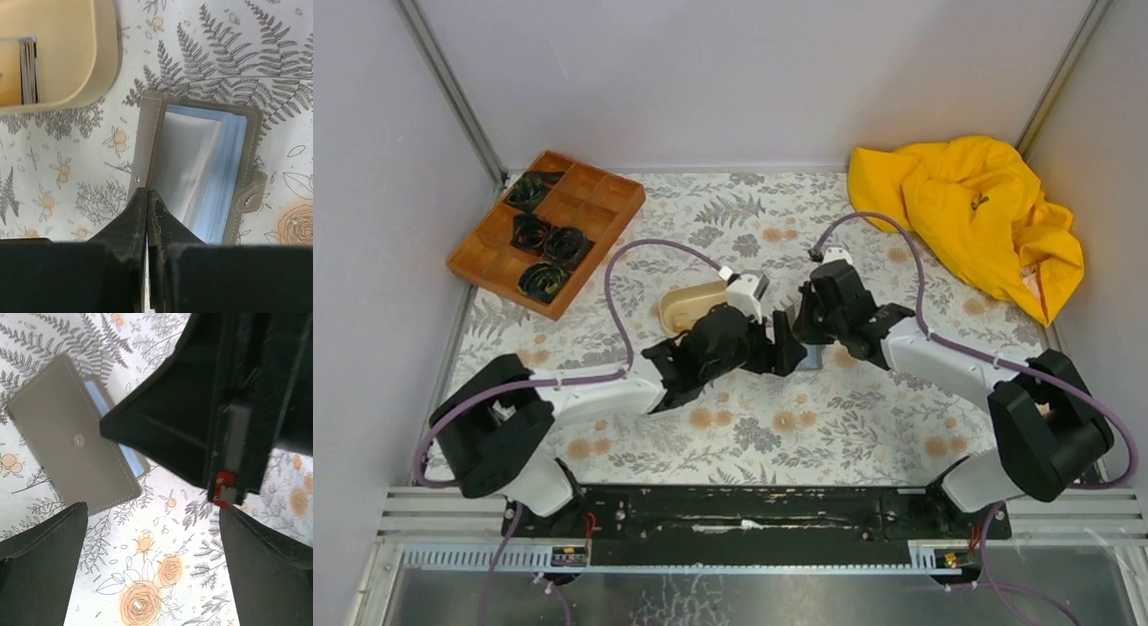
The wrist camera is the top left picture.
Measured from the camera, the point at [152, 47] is 21.0 cm away.
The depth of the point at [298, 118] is 18.8 cm.
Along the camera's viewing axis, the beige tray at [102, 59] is 18.7 cm out.
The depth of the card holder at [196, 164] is 19.0 cm.
